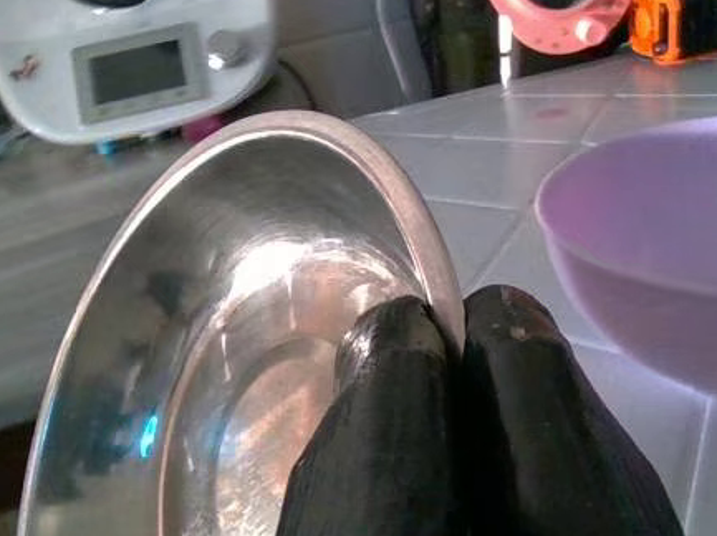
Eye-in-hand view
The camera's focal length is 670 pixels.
Q1. Checking: how far is the shiny silver bowl at (244, 386) from my camera right now in meters? Format: JSON
A1. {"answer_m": 0.181}

Q2. Taking depth into account, what's the distance between the shiny silver bowl at (244, 386) and point (55, 205) in meters? Format: JSON
A2. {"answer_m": 0.452}

Q3. Does the camera see point (55, 205) from a shorter distance than point (373, 394)? Format: JSON
A3. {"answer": false}

Q4. Could you check which is nearer to the camera, point (689, 189) or point (146, 497)? Format: JSON
A4. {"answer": "point (146, 497)"}

Q5. need distance point (146, 497) to point (373, 394)
Answer in meters. Format: JSON
A5. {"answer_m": 0.141}

Q6. What is the depth value of point (303, 507) in meters? Format: JSON
A6. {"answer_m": 0.063}

Q7. what is distance of point (305, 404) to the camera
Answer in meters. Format: JSON
A7. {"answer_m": 0.164}

